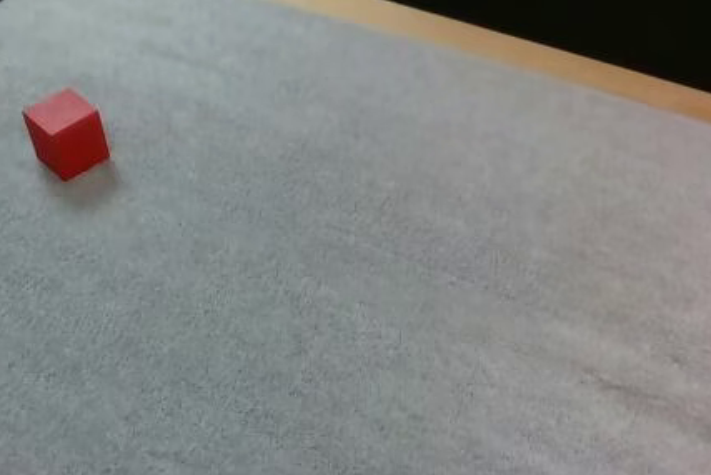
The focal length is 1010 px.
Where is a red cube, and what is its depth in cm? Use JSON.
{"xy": [67, 130], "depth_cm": 67.4}
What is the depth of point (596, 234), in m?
0.600
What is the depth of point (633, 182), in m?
0.624
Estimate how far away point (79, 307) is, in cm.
61.8
